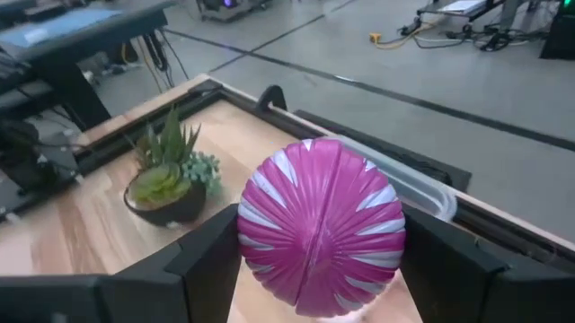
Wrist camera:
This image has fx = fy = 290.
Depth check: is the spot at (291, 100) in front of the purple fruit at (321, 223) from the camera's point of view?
no
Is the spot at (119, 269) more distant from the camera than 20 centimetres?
yes
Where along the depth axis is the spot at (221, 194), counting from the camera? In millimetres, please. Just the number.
422
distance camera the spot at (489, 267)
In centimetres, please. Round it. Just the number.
6
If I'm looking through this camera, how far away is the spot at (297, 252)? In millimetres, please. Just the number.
82
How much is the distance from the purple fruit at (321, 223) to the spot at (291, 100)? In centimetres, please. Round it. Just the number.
227
